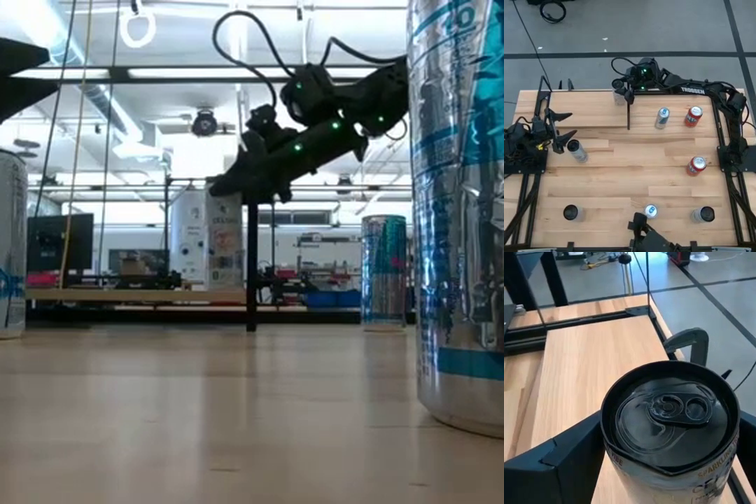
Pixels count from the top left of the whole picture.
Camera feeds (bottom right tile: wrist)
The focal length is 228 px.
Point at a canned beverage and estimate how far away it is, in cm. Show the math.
Position in the image: (668, 426)
Edge pixels: (602, 432), (738, 432)
Size in the image = 738 − 602 = 136 px
True size ≈ 5.1 cm
Distance from the camera = focal length × true size ÷ size in the image = 228 × 5.1 ÷ 136 = 8.5 cm
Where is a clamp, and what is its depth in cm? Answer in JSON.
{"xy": [690, 343], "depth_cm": 41.5}
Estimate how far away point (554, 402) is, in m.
0.303
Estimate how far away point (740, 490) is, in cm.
23.4
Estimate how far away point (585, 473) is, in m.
0.079
